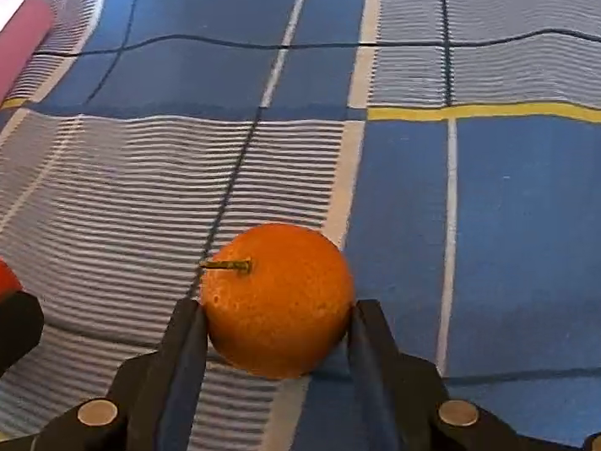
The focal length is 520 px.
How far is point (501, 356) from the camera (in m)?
0.13
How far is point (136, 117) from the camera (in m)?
0.23
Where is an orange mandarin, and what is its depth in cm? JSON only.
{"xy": [279, 304], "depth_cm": 11.2}
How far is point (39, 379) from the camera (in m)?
0.15
